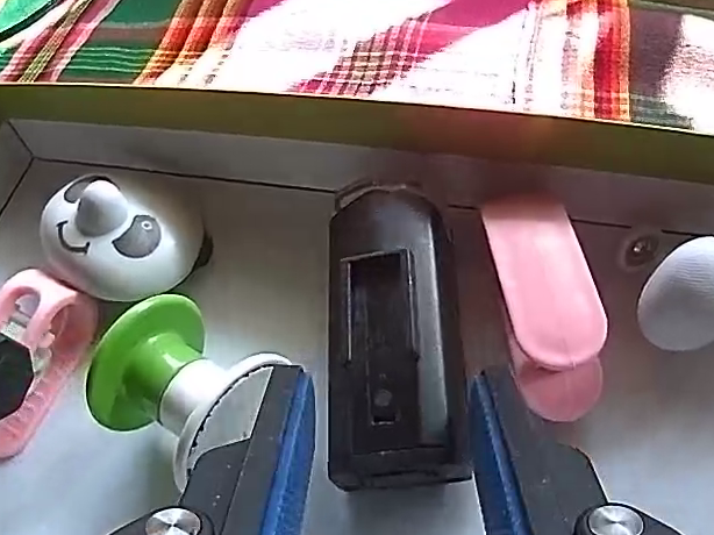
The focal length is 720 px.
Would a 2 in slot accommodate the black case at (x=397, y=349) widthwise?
Yes.

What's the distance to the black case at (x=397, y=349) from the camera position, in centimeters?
About 13.5 cm.

